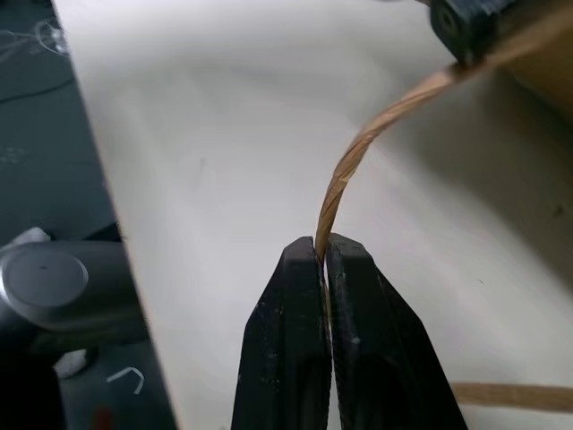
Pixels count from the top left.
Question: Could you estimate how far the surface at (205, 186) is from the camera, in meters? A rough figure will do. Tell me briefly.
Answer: Seen from the camera, the surface at (205, 186) lies at a depth of 0.17 m.

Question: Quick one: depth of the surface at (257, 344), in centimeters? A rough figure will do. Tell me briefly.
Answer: The range from the camera to the surface at (257, 344) is 6 cm.

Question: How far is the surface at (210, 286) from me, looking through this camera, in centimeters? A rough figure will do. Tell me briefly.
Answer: Along the camera's viewing axis, the surface at (210, 286) is 15 cm out.

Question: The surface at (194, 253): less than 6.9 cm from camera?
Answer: No.

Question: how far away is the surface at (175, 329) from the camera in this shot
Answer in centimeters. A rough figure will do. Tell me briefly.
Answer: From the lens, the surface at (175, 329) is about 14 cm away.

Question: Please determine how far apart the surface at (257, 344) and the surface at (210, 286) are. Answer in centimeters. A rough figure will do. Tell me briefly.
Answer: Between the surface at (257, 344) and the surface at (210, 286), the distance is 9 cm.

